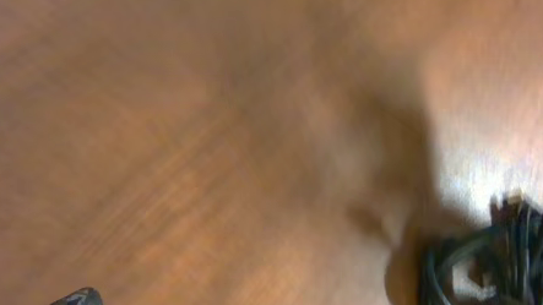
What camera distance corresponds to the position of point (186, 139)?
0.286 m

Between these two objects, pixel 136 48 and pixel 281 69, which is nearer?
pixel 136 48

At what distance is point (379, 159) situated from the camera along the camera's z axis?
31.5cm

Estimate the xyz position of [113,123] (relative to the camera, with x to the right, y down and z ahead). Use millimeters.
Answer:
(-106, -19, 278)

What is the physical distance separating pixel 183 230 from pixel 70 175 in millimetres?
78

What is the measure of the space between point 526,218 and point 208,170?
25.6 centimetres

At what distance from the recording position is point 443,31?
0.384 meters

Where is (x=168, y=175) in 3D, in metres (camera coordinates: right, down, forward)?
(-0.068, 0.016, 0.273)

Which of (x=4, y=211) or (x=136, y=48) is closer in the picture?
(x=4, y=211)

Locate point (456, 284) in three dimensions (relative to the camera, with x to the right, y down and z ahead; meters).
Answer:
(0.143, 0.102, 0.291)

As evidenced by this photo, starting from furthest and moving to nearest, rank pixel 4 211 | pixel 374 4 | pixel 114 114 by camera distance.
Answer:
pixel 374 4 > pixel 114 114 > pixel 4 211

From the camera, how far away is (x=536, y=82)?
39.1 centimetres

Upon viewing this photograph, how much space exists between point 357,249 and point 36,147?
0.224 meters

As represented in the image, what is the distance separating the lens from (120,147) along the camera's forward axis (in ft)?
0.897

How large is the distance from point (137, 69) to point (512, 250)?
314 millimetres

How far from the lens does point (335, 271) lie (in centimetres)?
27.4

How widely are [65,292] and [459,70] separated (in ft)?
1.196

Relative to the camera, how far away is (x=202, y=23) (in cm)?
32.3

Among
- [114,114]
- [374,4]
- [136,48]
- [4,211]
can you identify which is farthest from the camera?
[374,4]

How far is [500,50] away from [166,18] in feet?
1.066

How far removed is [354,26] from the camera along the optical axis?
360 millimetres

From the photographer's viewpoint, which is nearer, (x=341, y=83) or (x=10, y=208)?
(x=10, y=208)

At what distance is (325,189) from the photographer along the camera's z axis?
0.969ft
